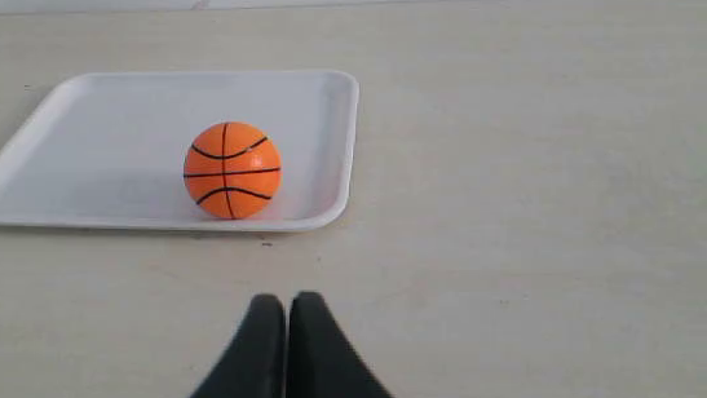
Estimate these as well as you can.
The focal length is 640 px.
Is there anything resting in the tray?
Yes, a ball.
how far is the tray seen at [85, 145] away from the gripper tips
~40.7 centimetres
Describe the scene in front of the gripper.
A shallow white tray sits on a pale wooden-looking surface, with a small orange ball with black lines, like a toy basketball, inside it. The dark tips of the gripper reach in from the bottom edge and are close together. The right side of the surface is empty.
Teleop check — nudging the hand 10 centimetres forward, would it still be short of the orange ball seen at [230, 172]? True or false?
true
